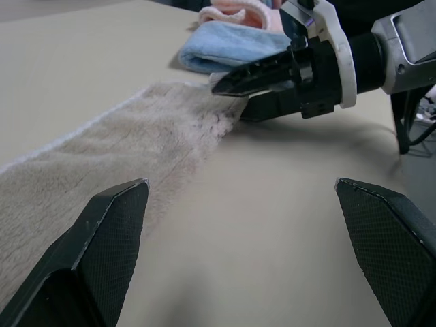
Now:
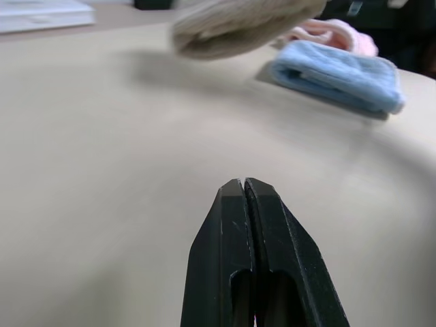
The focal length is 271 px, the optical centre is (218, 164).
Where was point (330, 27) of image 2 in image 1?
[242, 5]
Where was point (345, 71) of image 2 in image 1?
[257, 51]
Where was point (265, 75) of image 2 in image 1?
[177, 63]
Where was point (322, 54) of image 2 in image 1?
[234, 35]
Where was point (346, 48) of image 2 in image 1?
[261, 25]
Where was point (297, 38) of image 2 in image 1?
[212, 19]
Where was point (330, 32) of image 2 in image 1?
[243, 10]
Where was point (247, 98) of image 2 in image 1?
[155, 90]
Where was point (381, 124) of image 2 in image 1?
hidden
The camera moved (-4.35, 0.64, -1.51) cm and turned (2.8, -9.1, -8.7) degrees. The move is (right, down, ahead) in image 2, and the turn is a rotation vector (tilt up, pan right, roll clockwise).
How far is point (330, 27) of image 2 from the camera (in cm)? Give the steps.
Same point in image 1: (242, 5)
Lens distortion: small
Corrected for the turn = (242, 5) rotated by (-2.8, 9.1, 8.7) degrees = (308, 26)
Disparity in x = 308 - 330 = -22 px
Pixels from centre = 308 - 218 = 90 px
Depth = (focal length * move right - pixels from centre * move ahead) / disparity = (271 * (-4.35) - 90 * (-1.51)) / (-22) = (-1178.85 - (-135.9)) / (-22) = -1042.95 / (-22) = 47.4 cm
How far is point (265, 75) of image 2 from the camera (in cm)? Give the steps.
Same point in image 1: (177, 63)
Lens distortion: small
Corrected for the turn = (177, 63) rotated by (-2.8, 9.1, 8.7) degrees = (235, 77)
Disparity in x = 235 - 265 = -30 px
Pixels from centre = 235 - 218 = 17 px
Depth = (focal length * move right - pixels from centre * move ahead) / disparity = (271 * (-4.35) - 17 * (-1.51)) / (-30) = (-1178.85 - (-25.67)) / (-30) = -1153.18 / (-30) = 38.4 cm
